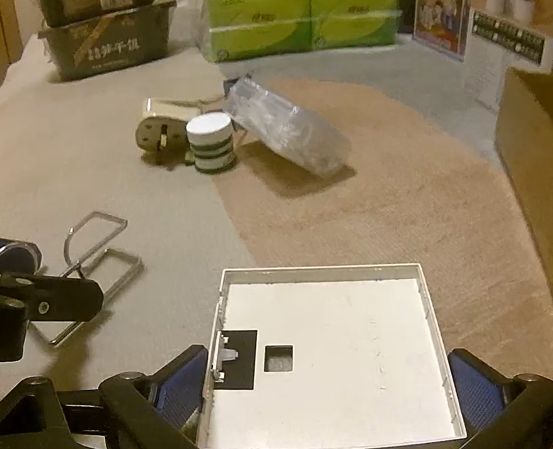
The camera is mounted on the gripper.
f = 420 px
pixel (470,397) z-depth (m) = 0.103
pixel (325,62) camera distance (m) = 0.491
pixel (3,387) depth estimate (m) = 0.158
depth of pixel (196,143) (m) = 0.280
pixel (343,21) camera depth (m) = 0.520
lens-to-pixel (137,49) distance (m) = 0.546
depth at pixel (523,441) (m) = 0.060
